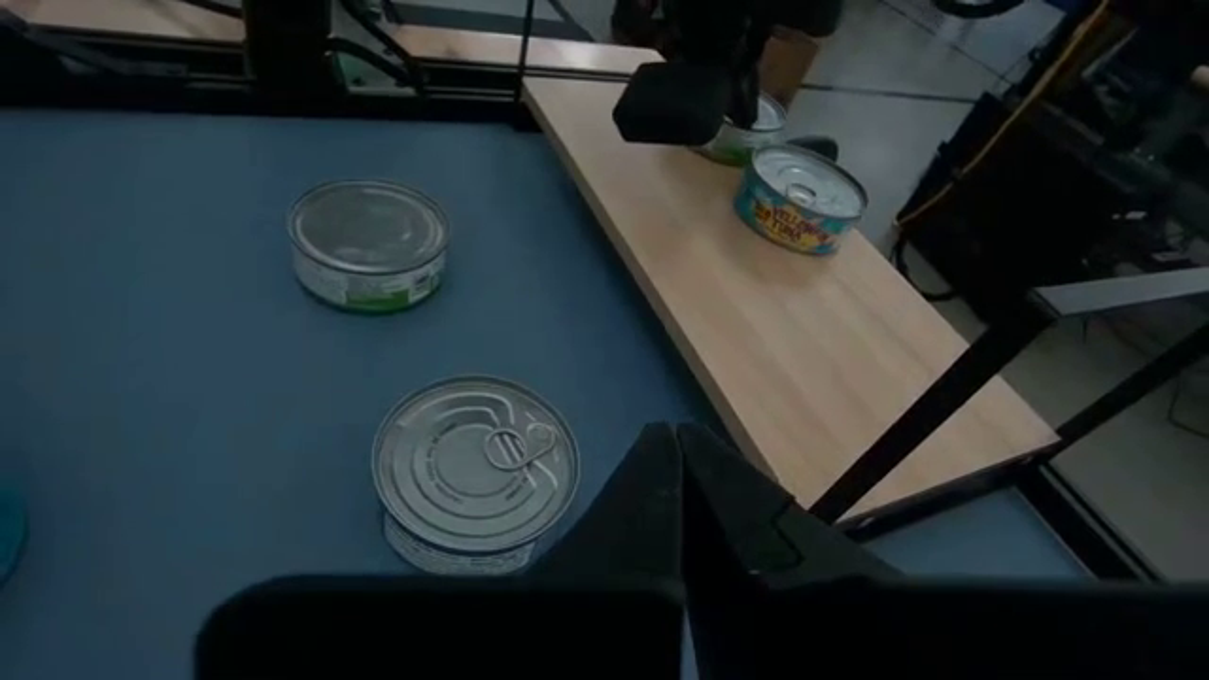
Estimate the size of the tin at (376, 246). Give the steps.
Actual span ~ 7.7 cm
Opposite edges: (293, 246), (446, 246)
Span in pixels = 446 - 293 = 153 px
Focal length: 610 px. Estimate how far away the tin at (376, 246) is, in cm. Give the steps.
Depth = focal length * actual span / span in pixels = 610 * 7.7 / 153 = 30.7 cm
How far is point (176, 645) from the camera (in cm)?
21.1
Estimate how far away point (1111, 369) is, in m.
2.087
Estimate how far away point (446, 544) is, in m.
0.231
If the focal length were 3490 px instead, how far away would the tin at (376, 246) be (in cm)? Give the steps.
Depth = focal length * actual span / span in pixels = 3490 * 7.7 / 153 = 175.6 cm
